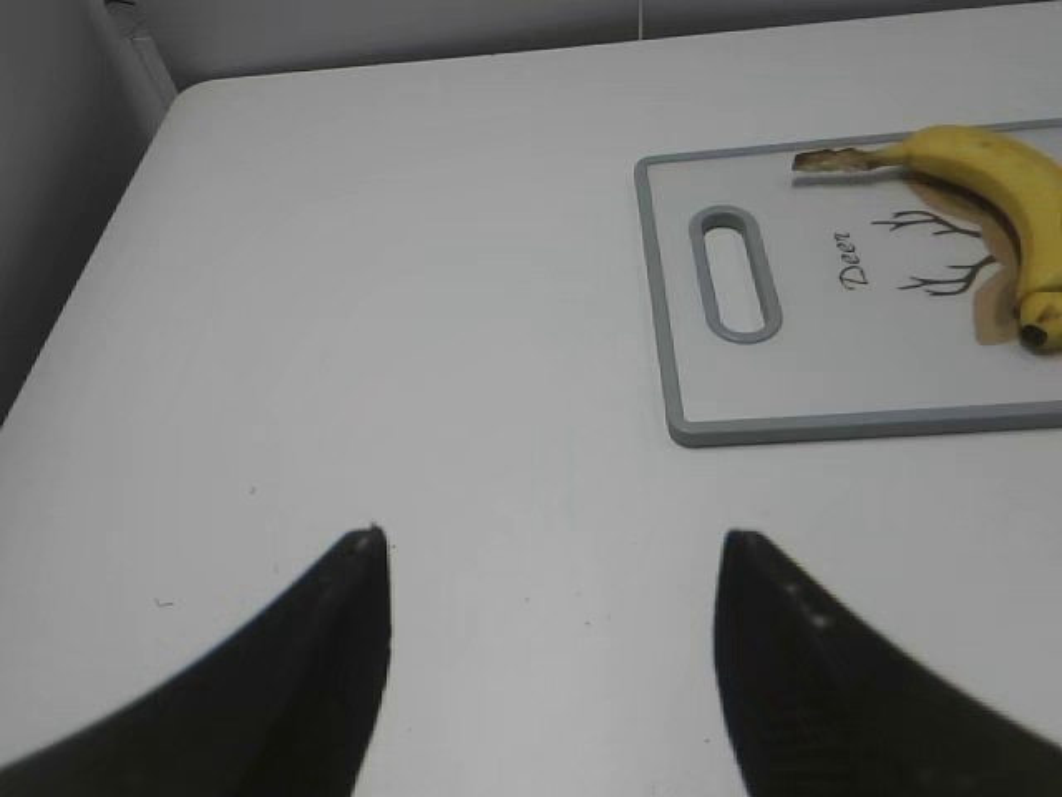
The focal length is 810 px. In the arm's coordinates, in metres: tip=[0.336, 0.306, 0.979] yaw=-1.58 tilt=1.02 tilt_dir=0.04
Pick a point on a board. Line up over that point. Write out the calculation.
Board: at (797, 391)
Where the gripper would land: below the picture
Error right in the picture ~ 0.110 m
Error up in the picture ~ 0.197 m
Picture right, in the arm's axes = (cos(yaw), sin(yaw)) = (cos(-1.58), sin(-1.58)) = (-0.009, -1.000)
Picture up, in the arm's axes = (-sin(yaw), cos(yaw)) = (1.000, -0.009)
Move = error right * picture right + error up * picture up = 0.110 * (-0.009, -1.000) + 0.197 * (1.000, -0.009) = (0.196, -0.112) m
New position = tip + move = (0.336, 0.306) + (0.196, -0.112) = (0.532, 0.194) m
Distance to move = sqrt(0.196**2 + (-0.112)**2) = 0.226 m
Already lined up (within 0.02 m)? 0.226 >= 0.02, so no
